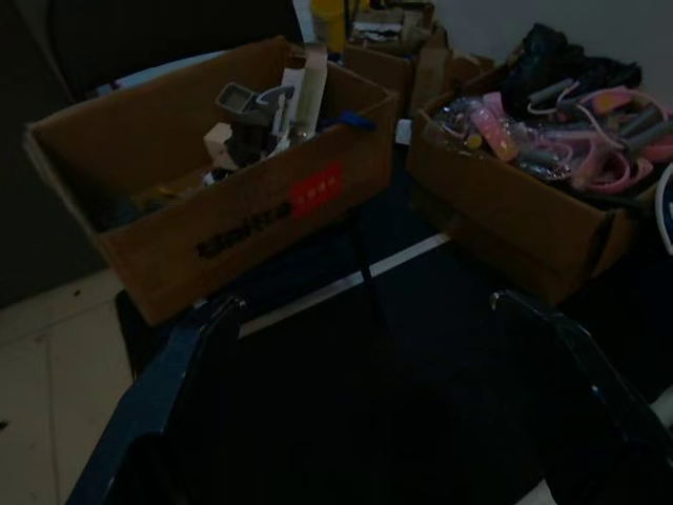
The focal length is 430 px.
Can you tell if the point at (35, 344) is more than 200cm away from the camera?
No.
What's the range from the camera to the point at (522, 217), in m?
0.896
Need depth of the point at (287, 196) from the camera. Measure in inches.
23.2
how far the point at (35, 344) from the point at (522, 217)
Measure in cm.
118.7
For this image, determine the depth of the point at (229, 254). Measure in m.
0.587
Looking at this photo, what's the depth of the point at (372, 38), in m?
1.348
